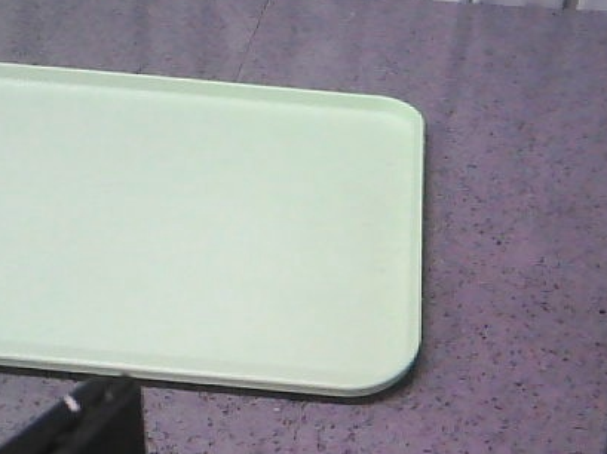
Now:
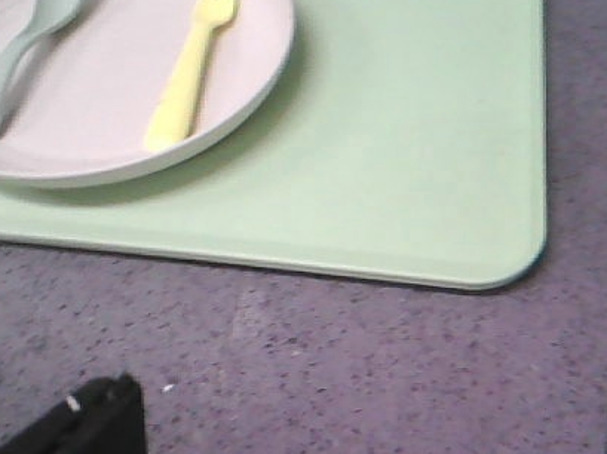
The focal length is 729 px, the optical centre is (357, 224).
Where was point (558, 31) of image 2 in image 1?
[438, 167]
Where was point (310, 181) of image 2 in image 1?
[193, 292]
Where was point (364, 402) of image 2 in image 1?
out of view
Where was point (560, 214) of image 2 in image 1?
[436, 326]
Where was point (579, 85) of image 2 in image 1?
[456, 213]
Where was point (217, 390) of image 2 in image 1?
out of view
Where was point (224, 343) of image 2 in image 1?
out of view
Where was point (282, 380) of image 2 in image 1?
out of view
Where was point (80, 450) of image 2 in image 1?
on the gripper
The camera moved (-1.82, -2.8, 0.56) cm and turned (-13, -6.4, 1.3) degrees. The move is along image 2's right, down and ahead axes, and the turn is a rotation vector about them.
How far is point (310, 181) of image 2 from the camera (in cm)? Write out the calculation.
Same point in image 1: (193, 292)
Lens distortion: small
Corrected for the turn = (193, 292) rotated by (13, 6.4, -1.3) degrees = (276, 129)
Shift in y = 129 - 181 = -52 px
Pixels from centre = 129 - 224 = -95 px
Depth = (focal length * move down - pixels from centre * move ahead) / shift = (729 * (-2.8) - (-95) * 0.56) / (-52) = (-2041.2 - (-53.2)) / (-52) = -1988 / (-52) = 38.2 cm
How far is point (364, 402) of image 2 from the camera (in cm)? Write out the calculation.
Same point in image 1: out of view, so can't triangulate
Depth ~ 30.2 cm
